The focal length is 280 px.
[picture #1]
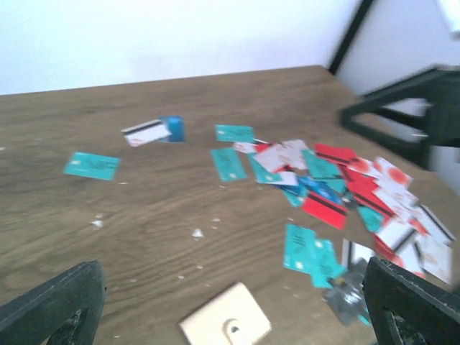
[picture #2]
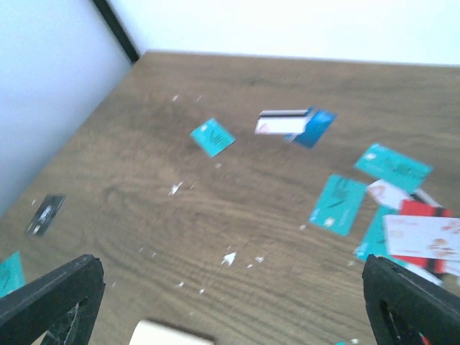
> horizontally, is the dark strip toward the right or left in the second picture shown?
Left.
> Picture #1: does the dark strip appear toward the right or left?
Right.
